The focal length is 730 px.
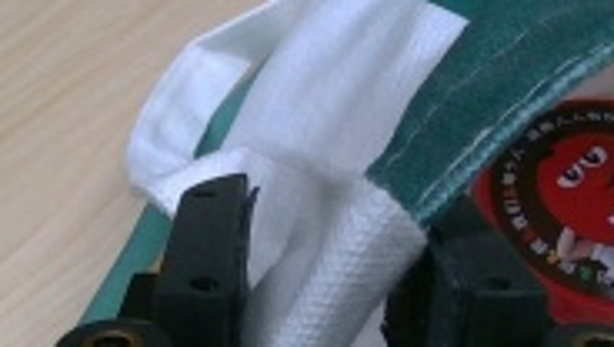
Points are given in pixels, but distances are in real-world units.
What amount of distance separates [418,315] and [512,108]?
29mm

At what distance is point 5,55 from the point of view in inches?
12.90

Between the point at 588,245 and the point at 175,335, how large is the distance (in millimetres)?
132

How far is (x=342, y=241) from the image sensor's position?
0.301 ft

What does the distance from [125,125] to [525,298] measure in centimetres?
24.7

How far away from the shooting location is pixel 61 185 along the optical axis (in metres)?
0.287

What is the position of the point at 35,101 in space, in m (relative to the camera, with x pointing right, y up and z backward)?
(-0.118, 0.031, -0.312)

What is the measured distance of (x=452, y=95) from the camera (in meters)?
0.103

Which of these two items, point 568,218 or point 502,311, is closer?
point 502,311

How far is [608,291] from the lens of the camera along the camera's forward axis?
0.576ft

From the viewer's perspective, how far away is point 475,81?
0.335ft

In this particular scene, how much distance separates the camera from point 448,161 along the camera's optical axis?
0.311 ft

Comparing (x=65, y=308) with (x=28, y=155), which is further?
(x=28, y=155)

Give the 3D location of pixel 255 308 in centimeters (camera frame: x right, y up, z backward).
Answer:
(-0.7, -1.8, -9.4)

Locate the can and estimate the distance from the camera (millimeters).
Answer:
(612,215), 185 millimeters

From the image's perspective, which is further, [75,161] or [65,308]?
[75,161]

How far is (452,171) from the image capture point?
94 millimetres
